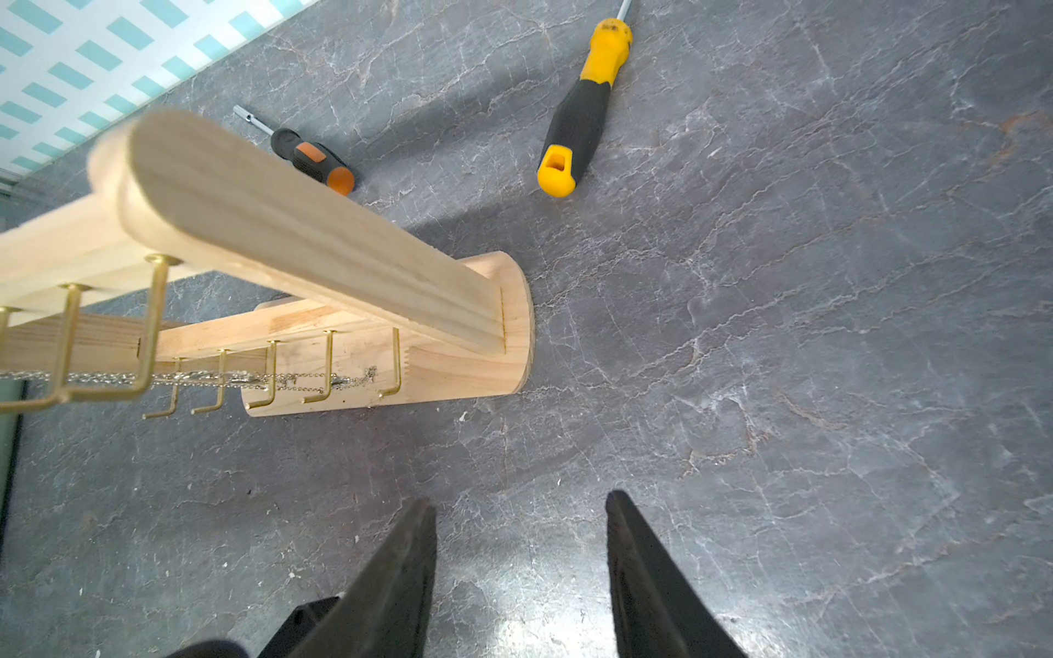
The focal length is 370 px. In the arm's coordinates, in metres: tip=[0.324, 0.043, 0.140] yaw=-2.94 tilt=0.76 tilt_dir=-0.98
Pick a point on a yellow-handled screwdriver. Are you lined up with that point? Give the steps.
Yellow-handled screwdriver: at (582, 113)
Where the gripper would land if it went straight down: (596, 463)
Offset right in the image ≈ 0.003 m
Offset up in the image ≈ 0.198 m
Image right, in the arm's axes = (cos(yaw), sin(yaw)) = (cos(-2.94), sin(-2.94)) = (-0.980, -0.200)
Image up, in the arm's axes = (-sin(yaw), cos(yaw)) = (0.200, -0.980)
Move = offset right * image right + offset up * image up = 0.003 * (-0.980, -0.200) + 0.198 * (0.200, -0.980) = (0.037, -0.195) m
Goal = tip + move = (0.324, 0.043) + (0.037, -0.195) = (0.361, -0.152) m
Distance to move = sqrt(0.037^2 + (-0.195)^2) = 0.198 m
Lined up (within 0.02 m)? 0.198 >= 0.02, so no
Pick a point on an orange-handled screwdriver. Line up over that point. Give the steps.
Orange-handled screwdriver: at (311, 157)
Where the gripper would land if it went straight down: (596, 463)
Offset right in the image ≈ -0.216 m
Offset up in the image ≈ 0.213 m
Image right, in the arm's axes = (cos(yaw), sin(yaw)) = (cos(-2.94), sin(-2.94)) = (-0.980, -0.200)
Image up, in the arm's axes = (-sin(yaw), cos(yaw)) = (0.200, -0.980)
Move = offset right * image right + offset up * image up = -0.216 * (-0.980, -0.200) + 0.213 * (0.200, -0.980) = (0.254, -0.166) m
Goal = tip + move = (0.324, 0.043) + (0.254, -0.166) = (0.578, -0.123) m
Distance to move = sqrt(0.254^2 + (-0.166)^2) = 0.303 m
Lined up before the move (within 0.02 m)? 0.303 >= 0.02, so no
